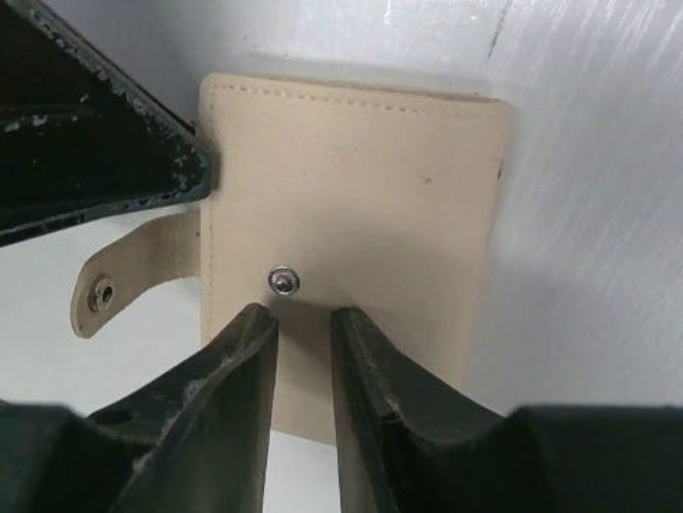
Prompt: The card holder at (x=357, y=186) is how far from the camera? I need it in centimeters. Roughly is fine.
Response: It's roughly 14 cm from the lens.

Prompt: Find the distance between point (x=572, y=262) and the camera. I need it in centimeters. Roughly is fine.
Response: Close to 15 cm.

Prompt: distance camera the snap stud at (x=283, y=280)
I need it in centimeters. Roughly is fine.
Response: 15 cm.

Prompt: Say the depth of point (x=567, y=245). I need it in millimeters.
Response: 147 mm, roughly.

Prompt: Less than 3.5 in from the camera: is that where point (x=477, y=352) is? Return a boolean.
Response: False

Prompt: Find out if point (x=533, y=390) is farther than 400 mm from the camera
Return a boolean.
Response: False

